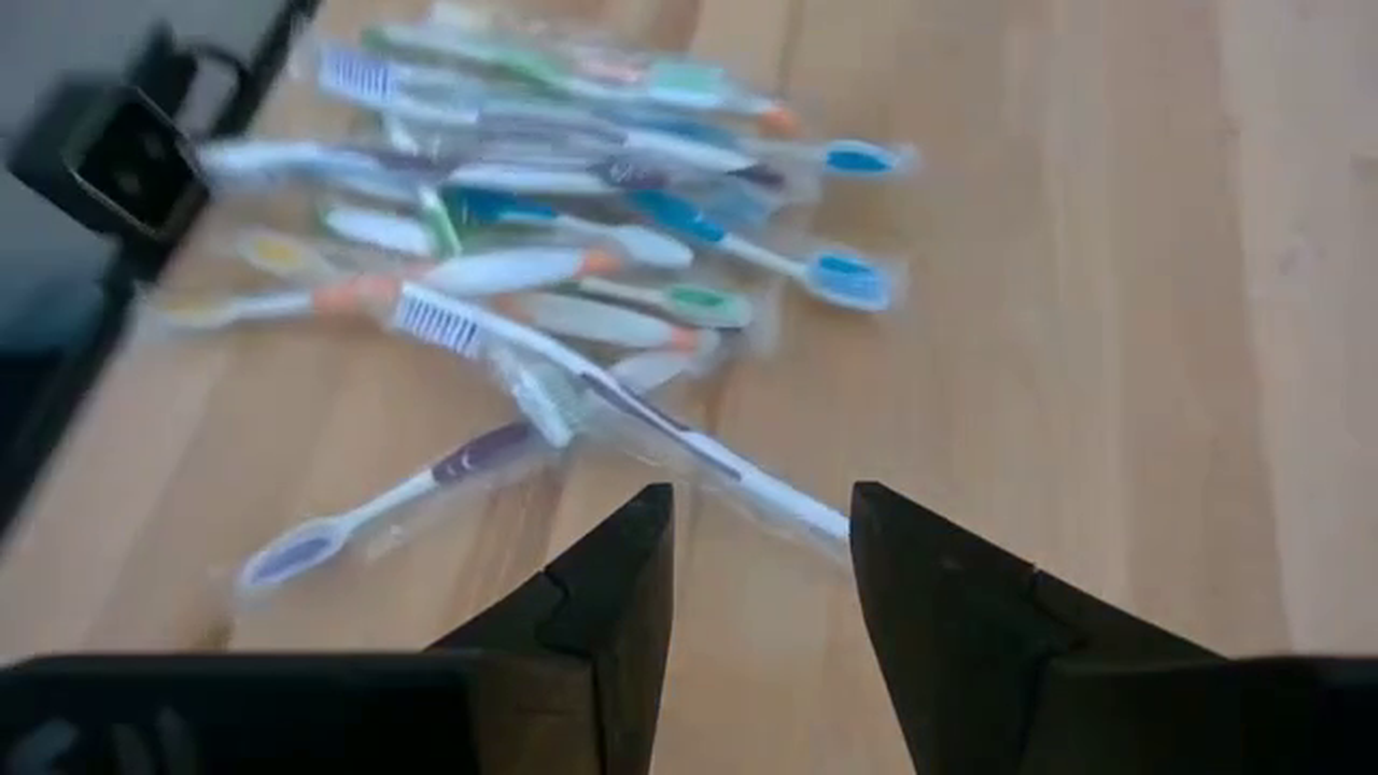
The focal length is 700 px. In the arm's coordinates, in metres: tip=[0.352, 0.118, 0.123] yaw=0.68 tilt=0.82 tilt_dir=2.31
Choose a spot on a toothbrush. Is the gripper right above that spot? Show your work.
Toothbrush: pixel (834, 276)
Going straight down, the gripper lands at: (749, 620)
Error right in the image: about 0.035 m
Error up in the image: about 0.122 m
Image right, in the arm's axes = (cos(yaw), sin(yaw)) = (cos(0.68), sin(0.68)) = (0.778, 0.629)
Image up, in the arm's axes = (-sin(yaw), cos(yaw)) = (-0.629, 0.778)
Move = error right * image right + error up * image up = 0.035 * (0.778, 0.629) + 0.122 * (-0.629, 0.778) = (-0.050, 0.117) m
Target = tip + move = (0.352, 0.118) + (-0.050, 0.117) = (0.302, 0.235) m
Length of the move = sqrt((-0.050)^2 + 0.117^2) = 0.127 m
Lined up (within 0.02 m)? 0.127 >= 0.02, so no
